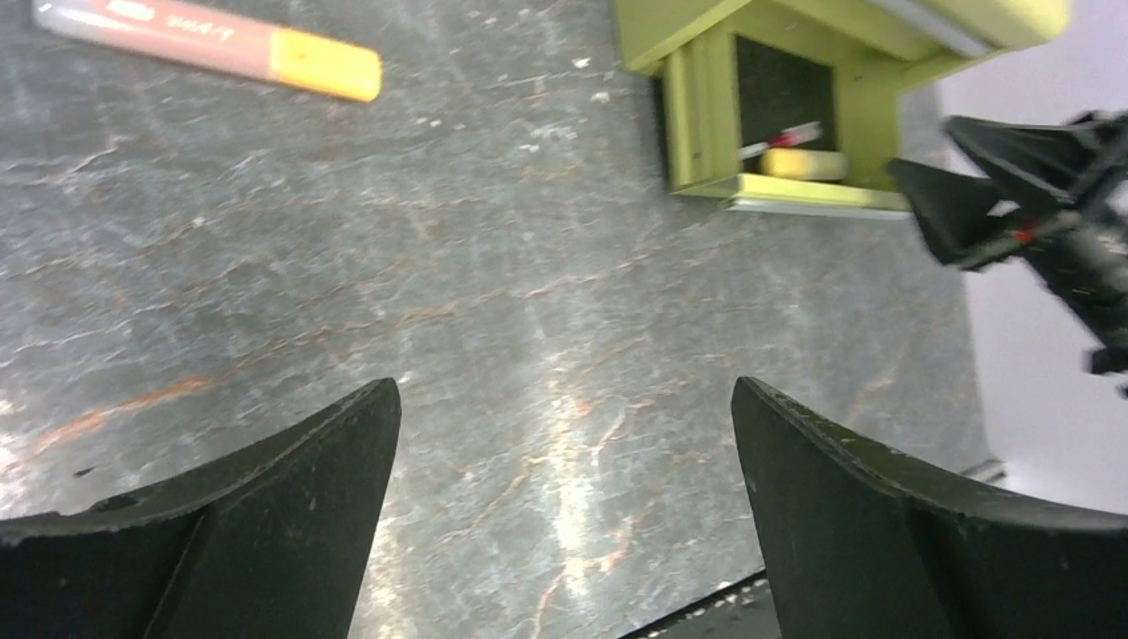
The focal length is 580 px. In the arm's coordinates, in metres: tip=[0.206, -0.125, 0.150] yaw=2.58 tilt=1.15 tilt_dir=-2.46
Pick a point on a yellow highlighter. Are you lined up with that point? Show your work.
Yellow highlighter: pixel (181, 32)
Where the gripper would land if it went straight down: (381, 403)
Offset right in the picture ≈ -0.091 m
Offset up in the picture ≈ 0.140 m
Picture right, in the arm's axes = (cos(yaw), sin(yaw)) = (cos(2.58), sin(2.58)) = (-0.846, 0.533)
Picture up, in the arm's axes = (-sin(yaw), cos(yaw)) = (-0.533, -0.846)
Move = offset right × picture right + offset up × picture up = -0.091 × (-0.846, 0.533) + 0.140 × (-0.533, -0.846) = (0.002, -0.167) m
Target = tip + move = (0.206, -0.125) + (0.002, -0.167) = (0.208, -0.292) m
Distance to move = √(0.002² + (-0.167)²) = 0.167 m
Lined up (within 0.02 m)? 0.167 ≥ 0.02, so no
